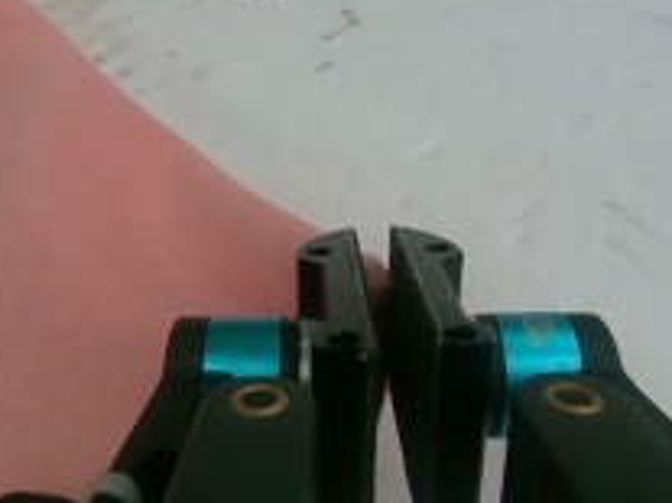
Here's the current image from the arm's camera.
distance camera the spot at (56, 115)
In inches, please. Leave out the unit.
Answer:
7.0
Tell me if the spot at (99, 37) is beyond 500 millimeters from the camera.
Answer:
nope
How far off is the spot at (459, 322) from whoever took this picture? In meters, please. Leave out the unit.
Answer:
0.084
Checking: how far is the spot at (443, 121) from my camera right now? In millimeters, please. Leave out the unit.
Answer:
186
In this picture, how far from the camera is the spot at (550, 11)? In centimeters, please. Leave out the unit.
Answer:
21.1
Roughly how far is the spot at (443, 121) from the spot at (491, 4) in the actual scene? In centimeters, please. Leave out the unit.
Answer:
5.1
